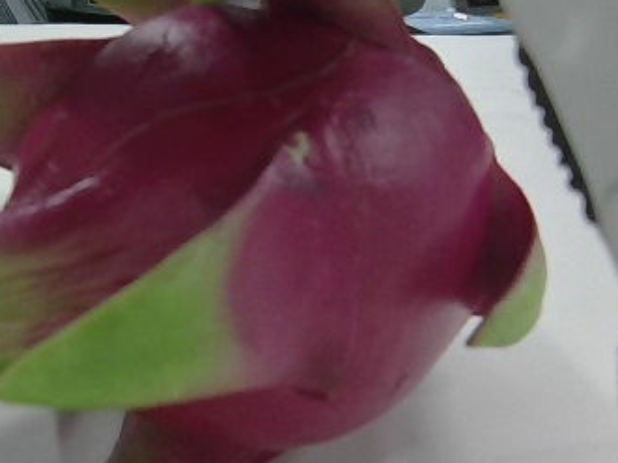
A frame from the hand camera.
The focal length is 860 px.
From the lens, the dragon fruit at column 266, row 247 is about 12.6 cm away.
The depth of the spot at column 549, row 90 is 8.0 cm.
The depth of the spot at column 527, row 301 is 18.2 cm.
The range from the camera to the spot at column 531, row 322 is 19.4 cm.
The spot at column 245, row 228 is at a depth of 12.4 cm.
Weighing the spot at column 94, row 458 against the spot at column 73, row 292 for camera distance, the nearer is the spot at column 73, row 292.
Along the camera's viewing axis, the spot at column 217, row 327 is 12.1 cm out.
